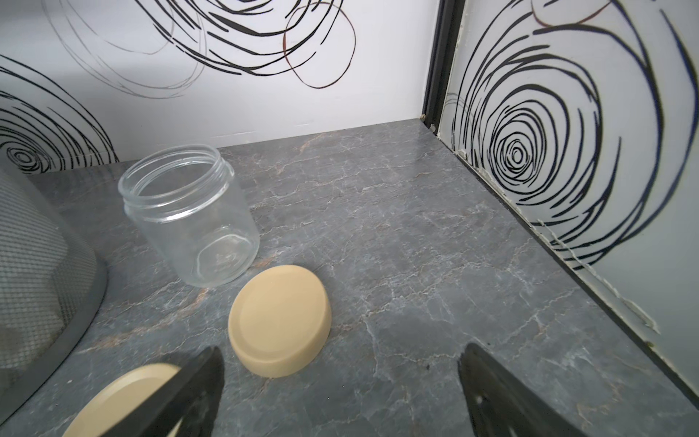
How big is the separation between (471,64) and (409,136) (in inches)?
5.31

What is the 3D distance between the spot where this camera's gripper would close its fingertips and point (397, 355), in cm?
11.2

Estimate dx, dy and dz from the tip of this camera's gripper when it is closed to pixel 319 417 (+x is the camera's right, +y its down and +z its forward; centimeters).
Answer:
(-1.6, 7.6, 7.0)

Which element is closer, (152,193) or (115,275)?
(152,193)

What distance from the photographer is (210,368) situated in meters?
0.086

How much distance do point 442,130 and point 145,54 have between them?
532 millimetres

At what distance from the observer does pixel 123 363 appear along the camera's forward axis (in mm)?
198

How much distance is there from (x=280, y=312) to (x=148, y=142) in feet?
1.495

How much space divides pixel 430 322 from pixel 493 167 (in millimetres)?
280

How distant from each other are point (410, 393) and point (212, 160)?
0.784 ft

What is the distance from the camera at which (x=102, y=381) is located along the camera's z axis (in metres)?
0.189

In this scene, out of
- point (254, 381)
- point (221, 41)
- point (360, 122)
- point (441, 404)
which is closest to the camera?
point (441, 404)

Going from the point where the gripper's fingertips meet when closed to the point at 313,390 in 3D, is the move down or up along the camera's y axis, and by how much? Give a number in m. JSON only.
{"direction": "down", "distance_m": 0.066}

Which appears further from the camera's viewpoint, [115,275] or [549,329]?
[115,275]

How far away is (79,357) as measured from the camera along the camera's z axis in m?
0.202

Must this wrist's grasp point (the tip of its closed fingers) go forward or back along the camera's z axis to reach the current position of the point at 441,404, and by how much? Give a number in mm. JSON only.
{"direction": "forward", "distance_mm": 69}

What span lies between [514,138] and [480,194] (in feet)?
0.311

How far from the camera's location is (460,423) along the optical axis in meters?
0.157

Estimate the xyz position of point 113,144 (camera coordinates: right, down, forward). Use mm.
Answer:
(-425, -126, 452)

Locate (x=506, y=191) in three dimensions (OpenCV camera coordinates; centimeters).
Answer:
(24.0, -3.5, 35.8)

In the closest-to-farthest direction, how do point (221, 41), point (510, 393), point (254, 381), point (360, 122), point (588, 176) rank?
point (510, 393)
point (254, 381)
point (588, 176)
point (221, 41)
point (360, 122)

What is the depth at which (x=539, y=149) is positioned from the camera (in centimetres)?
29.4

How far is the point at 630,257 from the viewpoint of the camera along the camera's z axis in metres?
0.220

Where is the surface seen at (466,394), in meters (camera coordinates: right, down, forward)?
(0.047, 0.062, 0.092)

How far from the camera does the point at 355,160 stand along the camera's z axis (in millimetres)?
386

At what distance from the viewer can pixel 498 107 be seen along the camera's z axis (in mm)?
346
